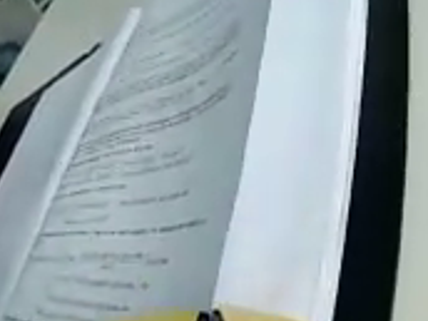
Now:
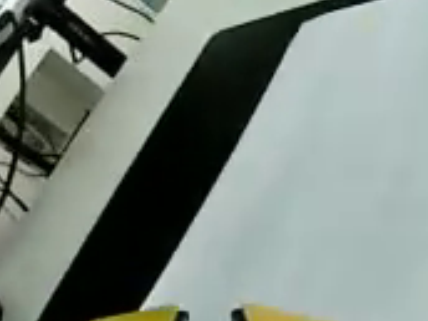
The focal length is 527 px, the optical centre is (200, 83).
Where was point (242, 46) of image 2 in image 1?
[20, 114]
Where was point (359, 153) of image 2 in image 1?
[40, 153]
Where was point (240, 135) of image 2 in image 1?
[8, 164]
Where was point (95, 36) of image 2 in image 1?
out of view
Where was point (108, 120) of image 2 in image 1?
out of view
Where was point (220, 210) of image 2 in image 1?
out of view
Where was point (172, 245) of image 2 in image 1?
out of view
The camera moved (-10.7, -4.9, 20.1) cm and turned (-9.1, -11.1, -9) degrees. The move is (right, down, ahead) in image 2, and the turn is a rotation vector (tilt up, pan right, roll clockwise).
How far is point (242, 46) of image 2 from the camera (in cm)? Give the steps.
In image 1: (20, 114)
Lens distortion: too large to triangulate
Depth: about 34.8 cm
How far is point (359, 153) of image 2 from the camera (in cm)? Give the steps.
In image 1: (40, 153)
Lens distortion: too large to triangulate
Depth: about 19.6 cm
